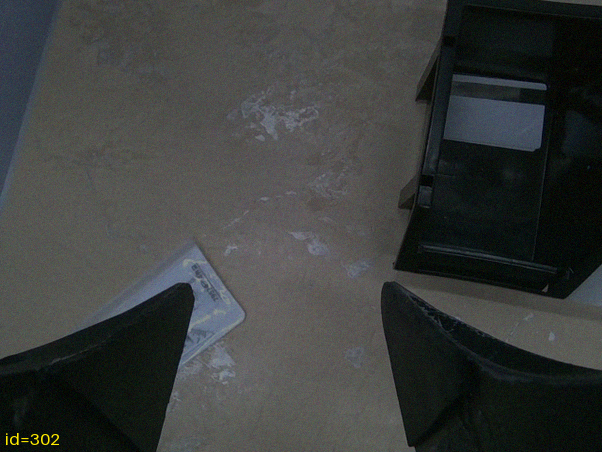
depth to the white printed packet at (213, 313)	301 millimetres.
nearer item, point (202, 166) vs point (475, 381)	Point (475, 381).
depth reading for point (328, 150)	307 millimetres.
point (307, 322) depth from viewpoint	297 millimetres.
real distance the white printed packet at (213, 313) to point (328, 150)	166 millimetres.
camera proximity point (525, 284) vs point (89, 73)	Point (525, 284).
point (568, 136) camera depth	272 millimetres.
